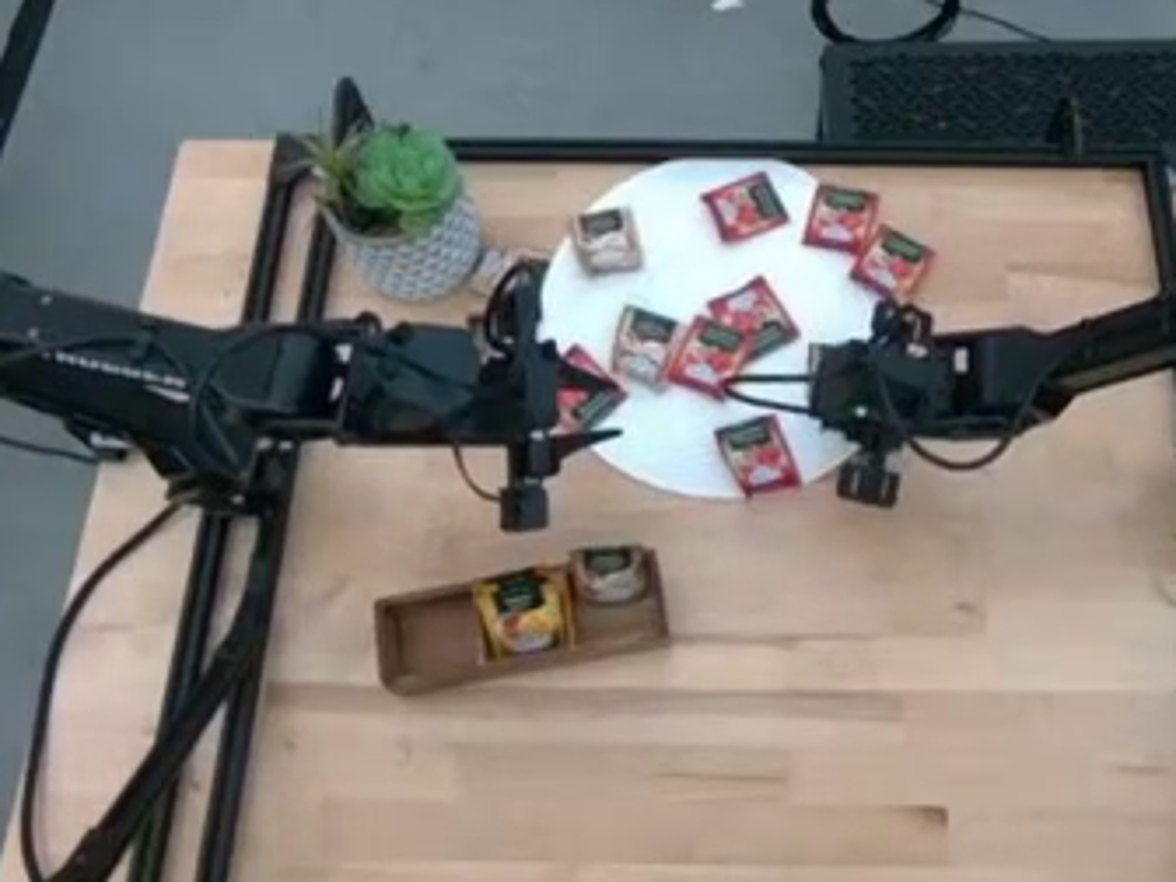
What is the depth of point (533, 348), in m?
0.770
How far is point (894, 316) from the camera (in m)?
0.991
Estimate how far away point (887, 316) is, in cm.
99.2
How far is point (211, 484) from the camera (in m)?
0.909
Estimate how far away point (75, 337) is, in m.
0.700
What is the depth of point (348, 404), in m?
0.733
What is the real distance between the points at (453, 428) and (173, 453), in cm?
26.3
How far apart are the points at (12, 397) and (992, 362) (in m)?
0.708
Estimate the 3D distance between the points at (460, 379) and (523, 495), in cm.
12.3
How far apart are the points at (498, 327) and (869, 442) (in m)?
0.351
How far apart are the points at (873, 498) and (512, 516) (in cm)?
33.2
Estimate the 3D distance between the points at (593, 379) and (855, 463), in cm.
25.4
